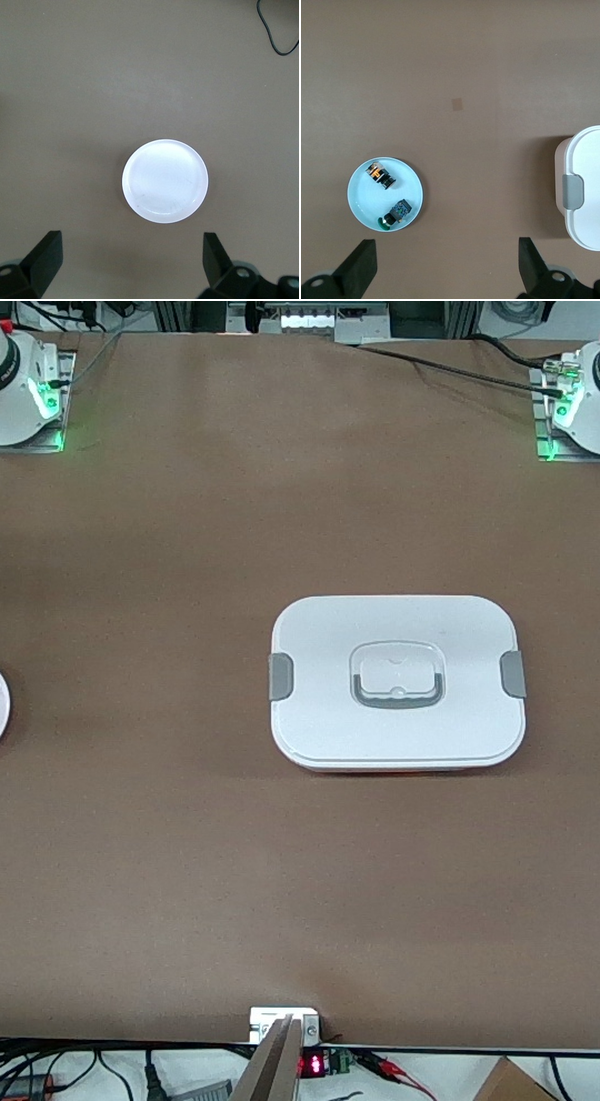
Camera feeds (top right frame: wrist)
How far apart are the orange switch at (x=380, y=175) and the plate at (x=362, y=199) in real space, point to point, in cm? Approximately 9.8 centimeters.
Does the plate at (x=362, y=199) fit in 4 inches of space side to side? No.
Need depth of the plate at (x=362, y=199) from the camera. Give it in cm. Around 61.1 centimeters.
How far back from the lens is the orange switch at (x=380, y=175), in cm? Its depth is about 57.0 centimeters.
